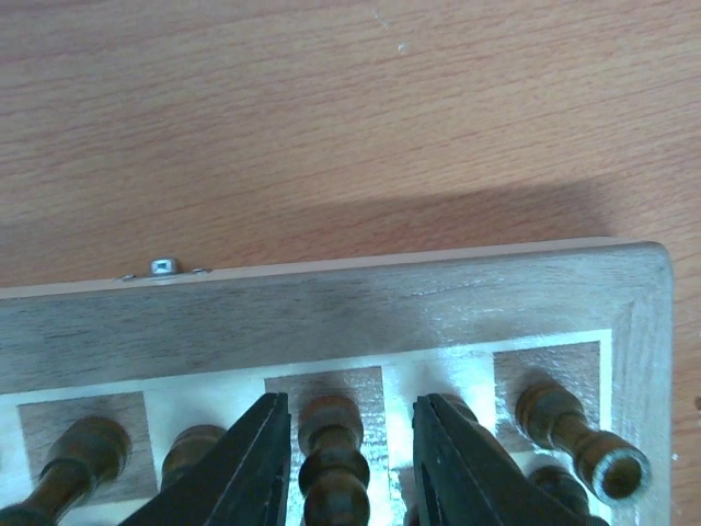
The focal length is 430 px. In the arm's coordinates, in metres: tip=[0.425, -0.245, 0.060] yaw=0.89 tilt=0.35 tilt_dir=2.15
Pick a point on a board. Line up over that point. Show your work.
Board: at (329, 307)
Where the gripper would land: (346, 391)
Error right in the image ≈ -0.004 m
Error up in the image ≈ 0.022 m
Image right, in the arm's axes = (cos(yaw), sin(yaw)) = (cos(0.89), sin(0.89)) = (0.629, 0.777)
Image up, in the arm's axes = (-sin(yaw), cos(yaw)) = (-0.777, 0.629)
Move = error right * image right + error up * image up = -0.004 * (0.629, 0.777) + 0.022 * (-0.777, 0.629) = (-0.020, 0.011) m
Target = tip + move = (0.425, -0.245) + (-0.020, 0.011) = (0.405, -0.234) m
Length of the move = sqrt((-0.020)^2 + 0.011^2) = 0.023 m
Lined up to begin with (within 0.02 m)? 0.023 >= 0.02, so no
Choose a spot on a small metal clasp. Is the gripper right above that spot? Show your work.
Small metal clasp: at (163, 266)
Where the gripper would land: (346, 391)
Error right in the image ≈ -0.051 m
Error up in the image ≈ 0.032 m
Image right, in the arm's axes = (cos(yaw), sin(yaw)) = (cos(0.89), sin(0.89)) = (0.629, 0.777)
Image up, in the arm's axes = (-sin(yaw), cos(yaw)) = (-0.777, 0.629)
Move = error right * image right + error up * image up = -0.051 * (0.629, 0.777) + 0.032 * (-0.777, 0.629) = (-0.057, -0.019) m
Target = tip + move = (0.425, -0.245) + (-0.057, -0.019) = (0.368, -0.264) m
Length of the move = sqrt((-0.057)^2 + (-0.019)^2) = 0.060 m
Lined up (within 0.02 m)? 0.060 >= 0.02, so no
